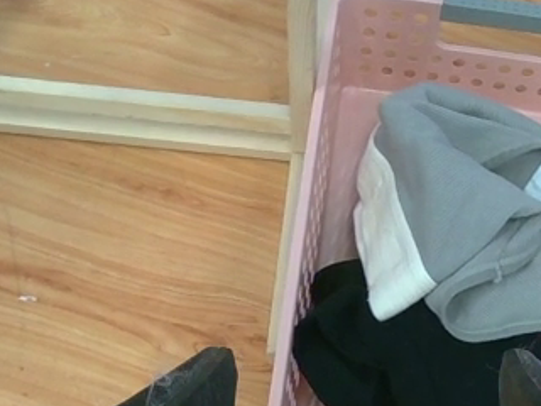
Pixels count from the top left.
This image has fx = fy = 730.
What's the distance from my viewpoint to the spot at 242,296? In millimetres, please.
428 millimetres
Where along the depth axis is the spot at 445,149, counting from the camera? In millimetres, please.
349 millimetres
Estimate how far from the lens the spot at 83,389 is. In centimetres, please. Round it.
41 centimetres
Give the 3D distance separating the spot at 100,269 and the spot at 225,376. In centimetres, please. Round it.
31 centimetres
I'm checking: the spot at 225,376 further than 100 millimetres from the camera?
yes
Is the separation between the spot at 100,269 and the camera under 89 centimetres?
yes
